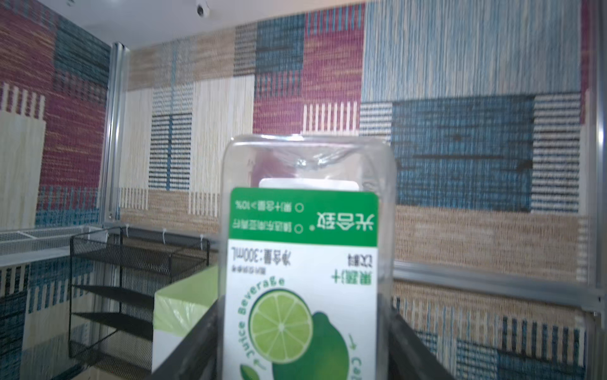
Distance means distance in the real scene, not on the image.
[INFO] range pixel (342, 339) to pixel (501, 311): 55 cm
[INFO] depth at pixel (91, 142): 65 cm
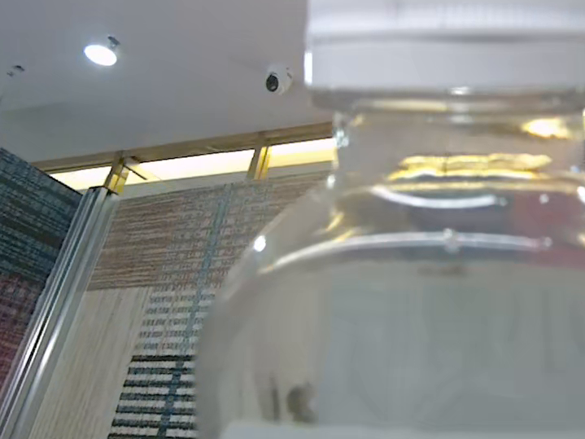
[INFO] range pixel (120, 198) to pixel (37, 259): 12 cm
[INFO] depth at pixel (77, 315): 83 cm
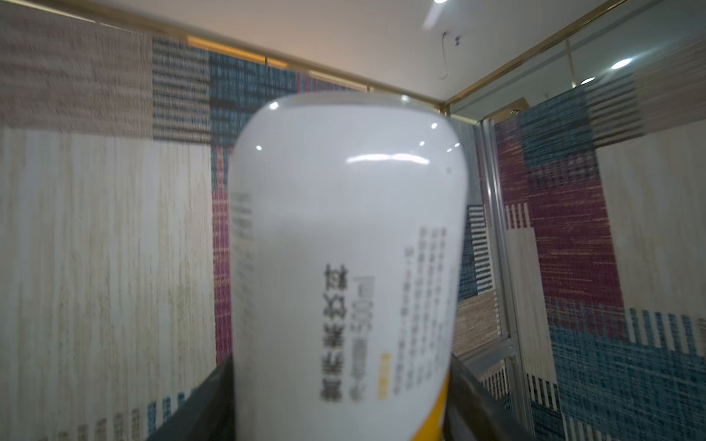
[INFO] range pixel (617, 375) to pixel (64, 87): 99 cm
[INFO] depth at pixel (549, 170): 57 cm
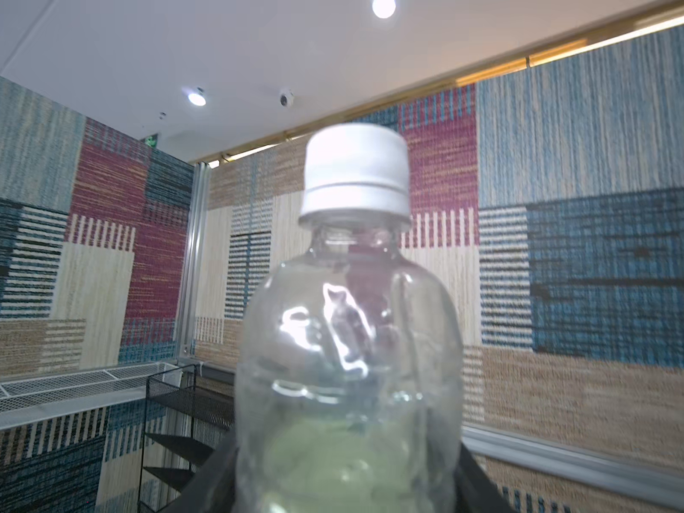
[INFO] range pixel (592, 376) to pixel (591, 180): 26 cm
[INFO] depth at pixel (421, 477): 6 cm
